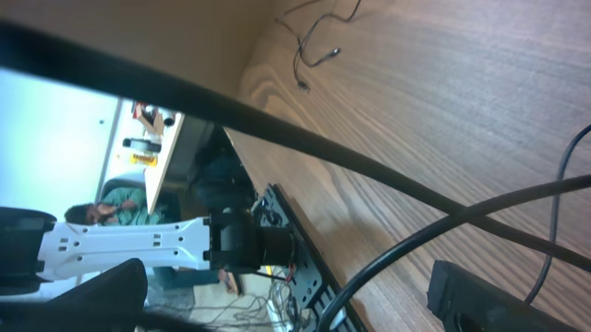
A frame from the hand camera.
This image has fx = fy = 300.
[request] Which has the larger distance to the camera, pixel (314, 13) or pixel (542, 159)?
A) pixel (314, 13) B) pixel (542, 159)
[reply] A) pixel (314, 13)
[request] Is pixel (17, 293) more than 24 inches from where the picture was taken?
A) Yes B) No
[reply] B) No
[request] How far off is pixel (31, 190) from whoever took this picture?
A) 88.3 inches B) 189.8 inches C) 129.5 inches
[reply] A) 88.3 inches
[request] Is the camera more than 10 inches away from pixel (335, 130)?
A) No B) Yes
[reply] B) Yes
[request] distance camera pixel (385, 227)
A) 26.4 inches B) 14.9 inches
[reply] B) 14.9 inches
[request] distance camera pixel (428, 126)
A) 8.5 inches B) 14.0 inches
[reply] B) 14.0 inches
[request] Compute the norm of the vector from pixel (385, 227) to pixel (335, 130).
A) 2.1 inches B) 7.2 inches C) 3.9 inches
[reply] B) 7.2 inches
